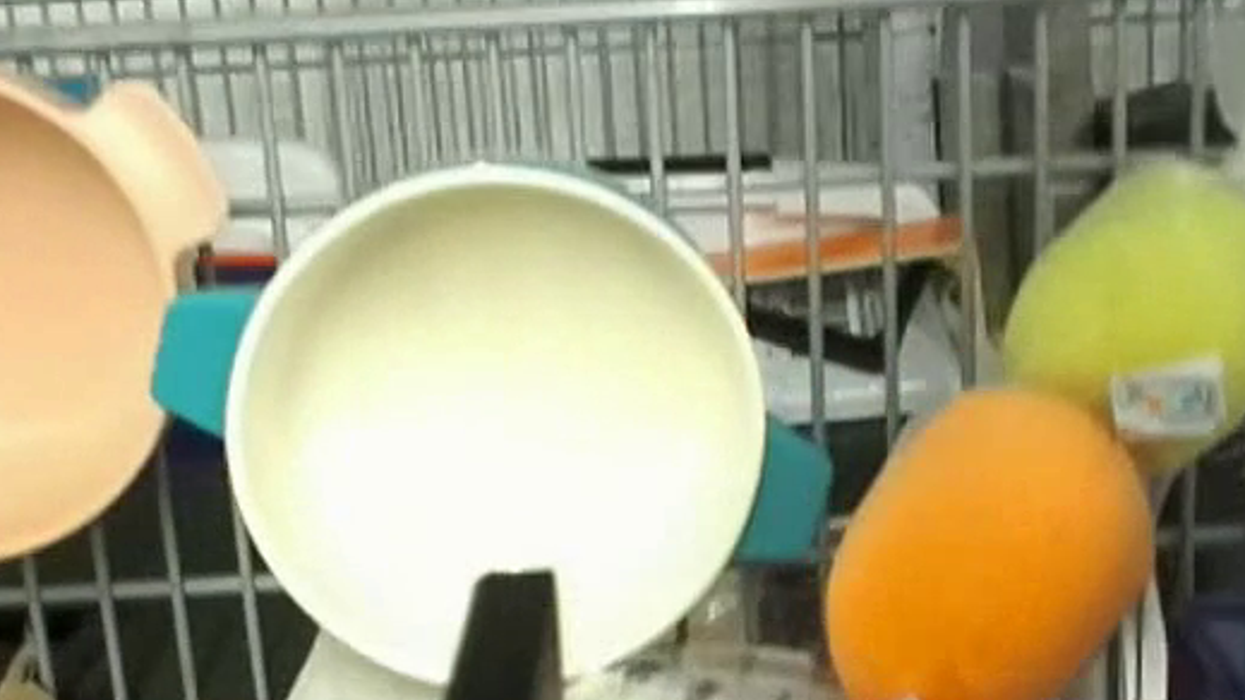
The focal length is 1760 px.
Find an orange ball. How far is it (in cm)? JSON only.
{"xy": [994, 547], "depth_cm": 36.6}
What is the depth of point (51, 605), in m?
0.49
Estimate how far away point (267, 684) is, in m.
0.49
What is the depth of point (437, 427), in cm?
43.9
